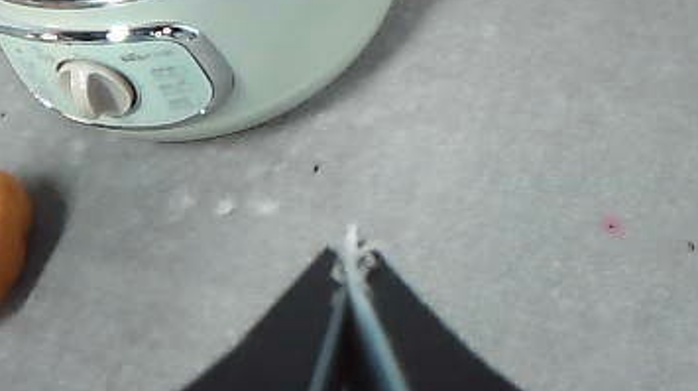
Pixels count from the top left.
Project the fingertip-to-pot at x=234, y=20 vector onto the approach axis: how long is it (centimetres)? Round it.
approximately 29 centimetres
what's the side-to-side gap from the fingers to the pot
I need it in centimetres. Round it.
6 centimetres left
